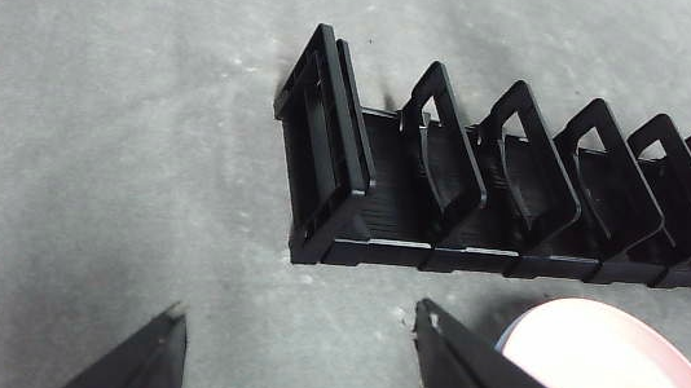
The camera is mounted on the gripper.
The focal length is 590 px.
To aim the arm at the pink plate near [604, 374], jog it 189 mm to the right and 175 mm down.
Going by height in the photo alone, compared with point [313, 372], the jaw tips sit higher.
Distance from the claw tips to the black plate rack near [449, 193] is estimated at 264 mm.
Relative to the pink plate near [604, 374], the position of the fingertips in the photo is higher.
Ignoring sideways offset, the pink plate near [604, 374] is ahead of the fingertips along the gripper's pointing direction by 201 mm.
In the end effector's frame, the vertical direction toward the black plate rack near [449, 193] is down.
